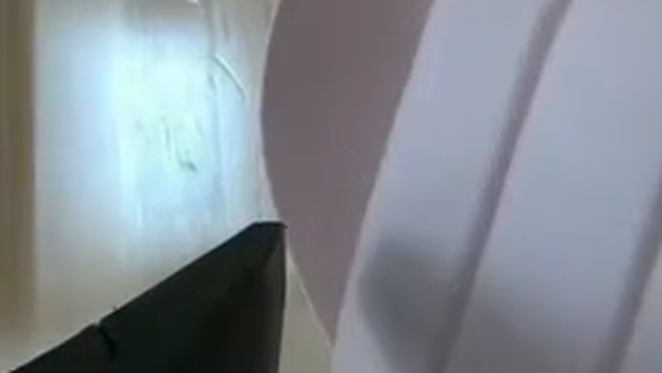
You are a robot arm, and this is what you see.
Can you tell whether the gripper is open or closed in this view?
No, too little of the gripper can be seen to tell whether it is open or closed.

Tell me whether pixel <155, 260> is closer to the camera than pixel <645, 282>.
No

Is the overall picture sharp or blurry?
Blurry

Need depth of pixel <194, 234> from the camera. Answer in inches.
~9.3 inches

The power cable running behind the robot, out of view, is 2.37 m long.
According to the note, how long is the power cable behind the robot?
The power cable is 2.37 m long.

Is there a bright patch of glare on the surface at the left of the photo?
Yes, there is a bright patch of glare on the left.

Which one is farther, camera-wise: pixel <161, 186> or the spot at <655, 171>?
Pixel <161, 186>

